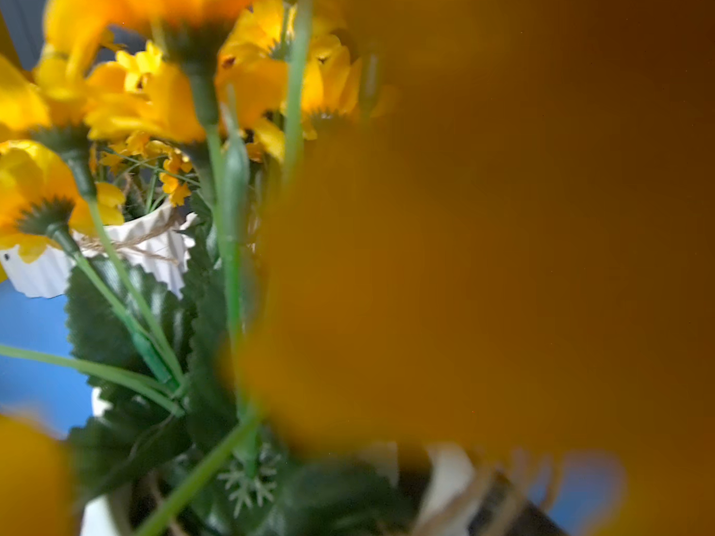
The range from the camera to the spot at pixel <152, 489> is 6.3cm.
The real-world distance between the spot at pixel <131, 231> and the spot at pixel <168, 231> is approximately 2.6cm.
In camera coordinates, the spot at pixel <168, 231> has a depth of 24.6cm.
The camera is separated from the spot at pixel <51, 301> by 26.4cm.
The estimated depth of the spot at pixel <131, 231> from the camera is 23.2cm.
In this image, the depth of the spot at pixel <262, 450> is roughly 7.2cm.
